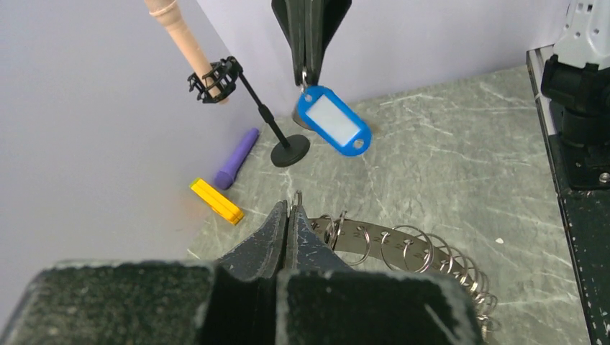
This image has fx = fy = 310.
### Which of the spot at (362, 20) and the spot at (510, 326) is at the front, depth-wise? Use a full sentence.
Of the two, the spot at (362, 20) and the spot at (510, 326), the one nearest the camera is the spot at (510, 326).

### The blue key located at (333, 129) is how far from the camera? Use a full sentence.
From the lens, the blue key located at (333, 129) is about 16.5 centimetres away.

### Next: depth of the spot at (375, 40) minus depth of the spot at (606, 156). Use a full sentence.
Along the viewing axis, the spot at (375, 40) lies beyond the spot at (606, 156) by 32.0 centimetres.

